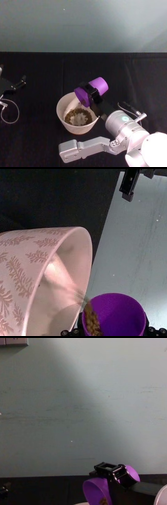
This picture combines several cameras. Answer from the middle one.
Query: How far is the cup near column 113, row 320 from where the picture was taken? [centimeters] Round it.
Result: 16
Query: How far is the bowl near column 3, row 277 from where the picture was taken? [centimeters] Round it.
Result: 12
Query: How far is the spot at column 150, row 187 from where the picture was taken? [centimeters] Round it.
Result: 83
Query: How far is the spot at column 137, row 260 from where the picture was taken? [centimeters] Round it.
Result: 78
Query: How far is the spot at column 84, row 290 from where the picture was taken? [centimeters] Round it.
Result: 23
Query: How far is the spot at column 28, row 253 from where the picture was taken? [centimeters] Round it.
Result: 12
Query: What's the depth to the spot at column 141, row 230? [centimeters] Round it.
Result: 80
